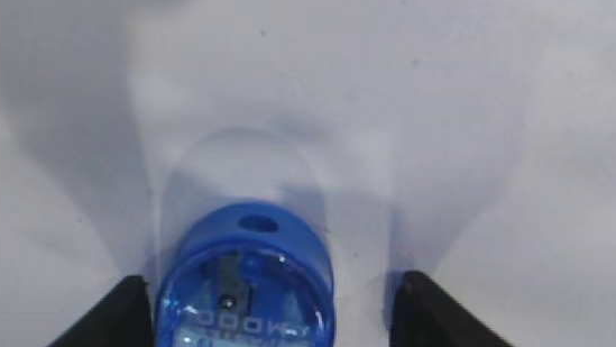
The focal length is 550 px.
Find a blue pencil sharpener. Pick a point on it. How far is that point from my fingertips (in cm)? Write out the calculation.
Where the fingertips would meet: pixel (266, 289), depth ≈ 12.1 cm
Blue pencil sharpener: pixel (246, 307), depth ≈ 10.5 cm
Forward = object depth - fingertip depth = 10.5 - 12.1 = -1.6 cm
Right of the fingertips ≈ -0.4 cm
Down from the fingertips ≈ 0.0 cm
Distance = √(forward² + right² + down²) = √((-1.6)² + (-0.4)² + 0.0²) = 1.6 cm
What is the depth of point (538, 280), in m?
0.119
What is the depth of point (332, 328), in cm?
11.0
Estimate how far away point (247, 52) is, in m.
0.107
